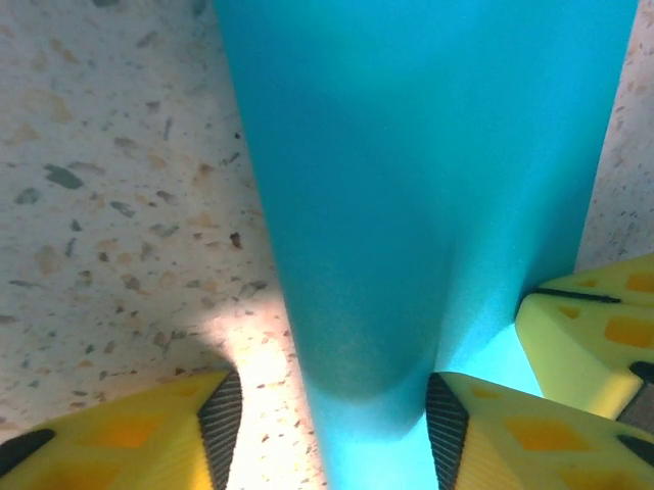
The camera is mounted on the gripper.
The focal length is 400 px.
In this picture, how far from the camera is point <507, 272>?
4.3 in.

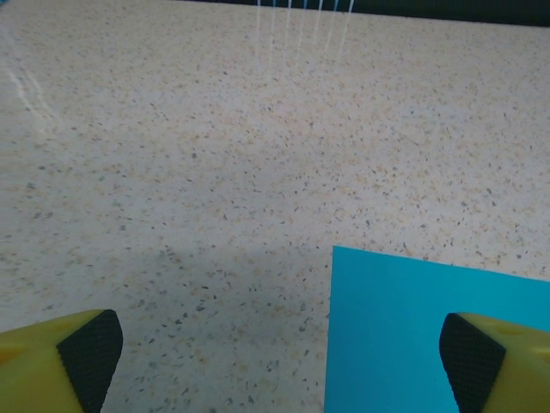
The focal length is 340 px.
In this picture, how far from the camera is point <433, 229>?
8.4 in.

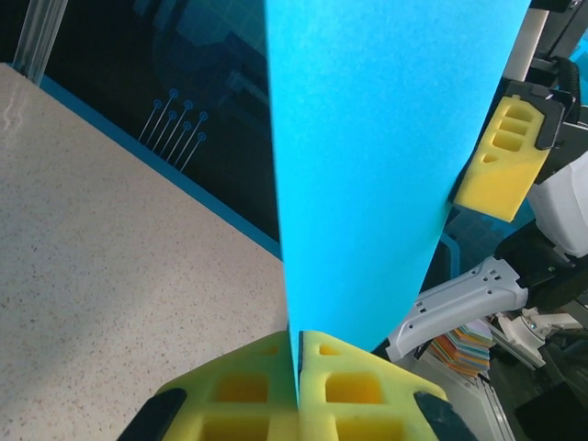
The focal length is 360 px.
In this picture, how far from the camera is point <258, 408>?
2.3 in.

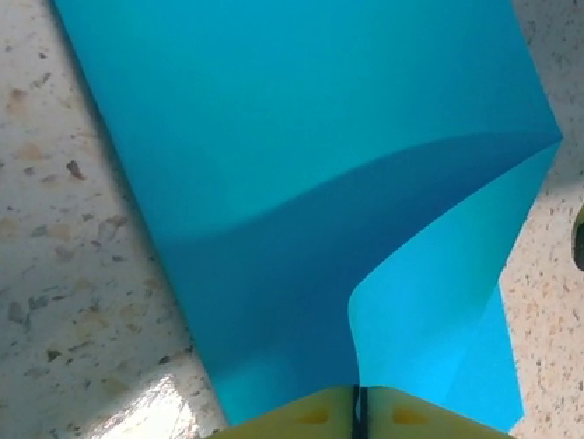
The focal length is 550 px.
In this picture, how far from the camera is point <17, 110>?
3.8 in.

